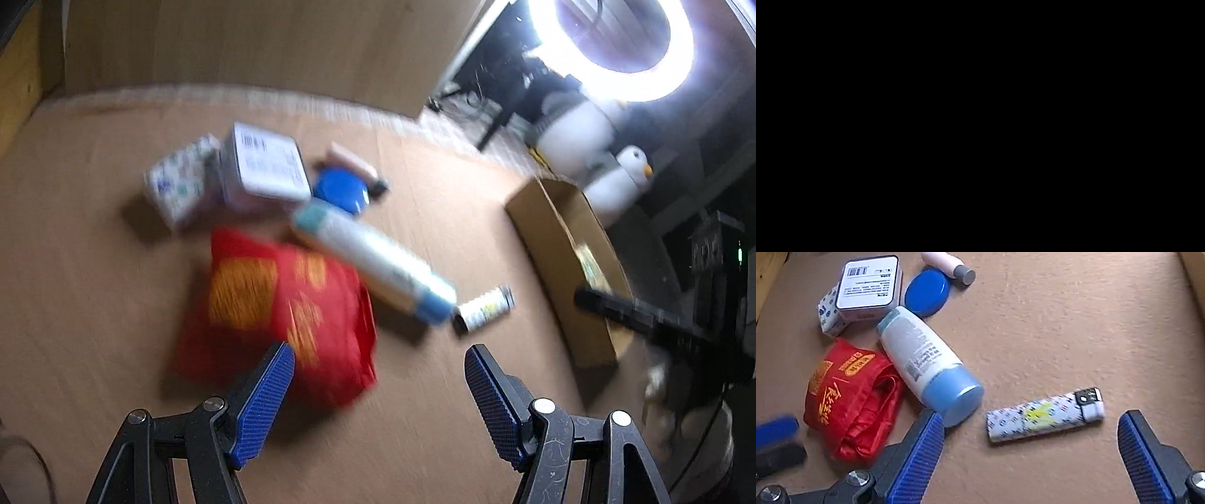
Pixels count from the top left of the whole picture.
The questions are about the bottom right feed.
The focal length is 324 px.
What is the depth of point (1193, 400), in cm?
18.9
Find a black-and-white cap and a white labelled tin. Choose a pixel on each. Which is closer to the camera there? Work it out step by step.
Black-and-white cap: at (1089, 406), depth ≈ 20.3 cm
White labelled tin: at (870, 283), depth ≈ 31.1 cm
Comparison: 20.3 < 31.1
Answer: black-and-white cap
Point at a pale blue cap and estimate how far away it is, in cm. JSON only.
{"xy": [953, 394], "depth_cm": 22.1}
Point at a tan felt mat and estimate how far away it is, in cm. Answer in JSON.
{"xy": [1070, 281], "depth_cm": 26.5}
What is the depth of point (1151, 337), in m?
0.22
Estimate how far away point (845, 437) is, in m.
0.23
